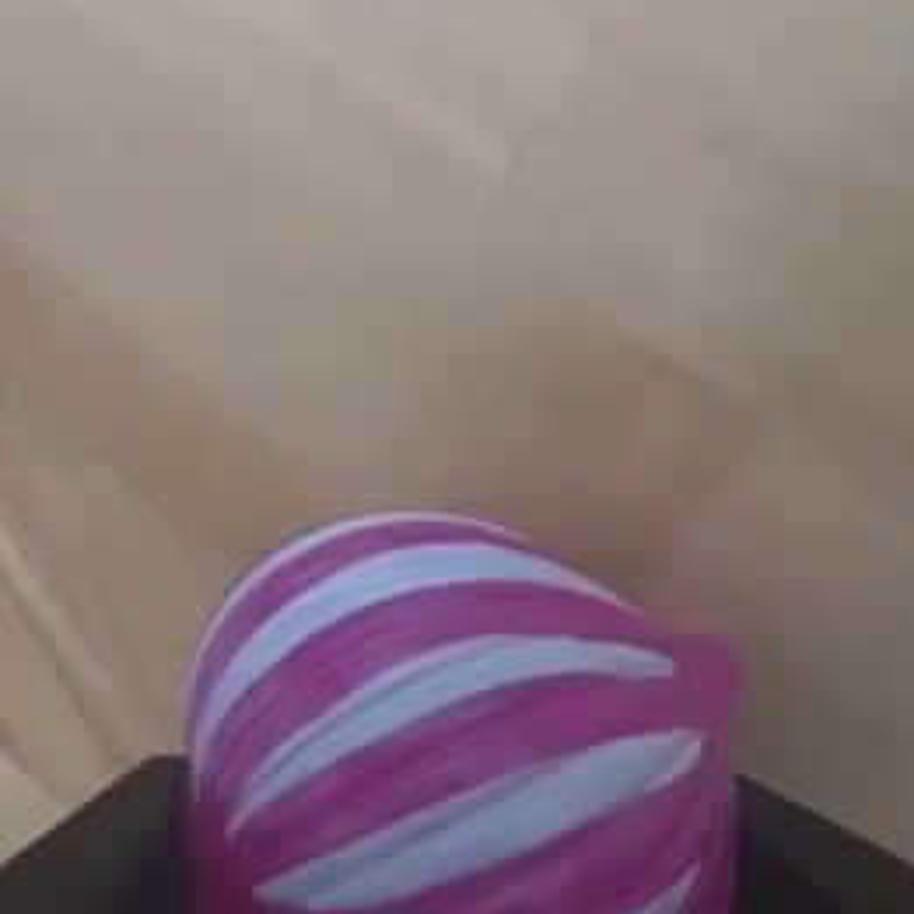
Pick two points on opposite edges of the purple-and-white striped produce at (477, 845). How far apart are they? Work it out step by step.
Real span ≈ 4.2 cm
Edges: (190, 837), (732, 853)
Apparent span = sqrt((732 - 190)^2 + (853 - 837)^2) = 542 px
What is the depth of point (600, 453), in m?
0.11
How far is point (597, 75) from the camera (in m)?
0.10
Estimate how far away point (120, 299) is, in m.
0.13
